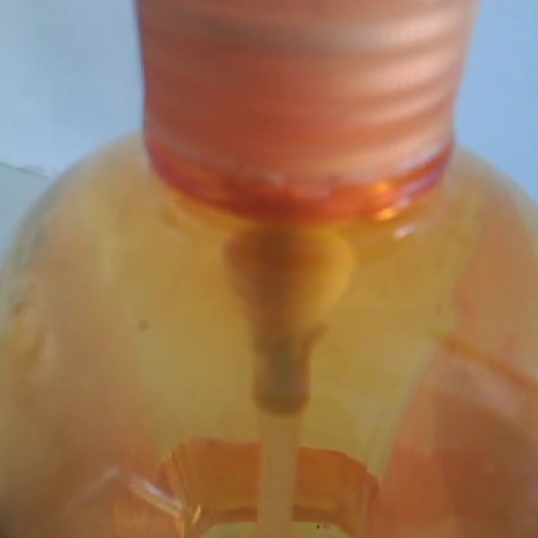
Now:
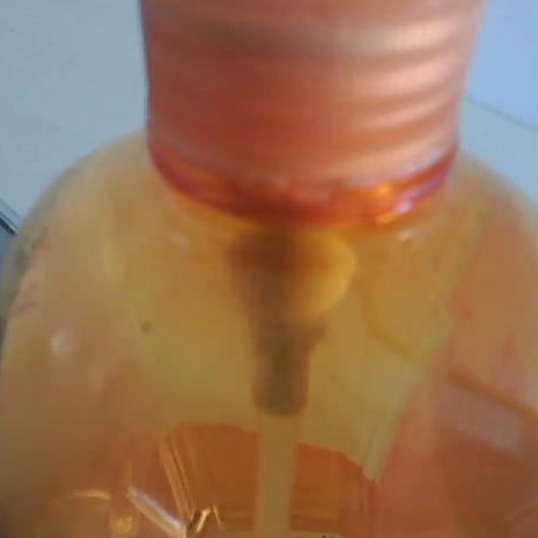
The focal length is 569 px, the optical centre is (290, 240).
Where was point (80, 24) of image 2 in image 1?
out of view
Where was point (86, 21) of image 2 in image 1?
out of view
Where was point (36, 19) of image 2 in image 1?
out of view
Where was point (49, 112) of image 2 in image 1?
out of view
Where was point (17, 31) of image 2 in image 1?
out of view
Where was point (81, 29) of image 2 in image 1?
out of view
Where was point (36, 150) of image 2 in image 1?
out of view
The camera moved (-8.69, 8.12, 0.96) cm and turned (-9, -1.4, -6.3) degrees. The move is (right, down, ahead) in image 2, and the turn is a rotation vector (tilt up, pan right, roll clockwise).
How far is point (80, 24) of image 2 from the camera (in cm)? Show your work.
Match in image 1: out of view, so can't triangulate
Depth by eye ≈ 40.9 cm
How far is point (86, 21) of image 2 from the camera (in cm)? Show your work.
Match in image 1: out of view, so can't triangulate
Depth by eye ≈ 41.3 cm
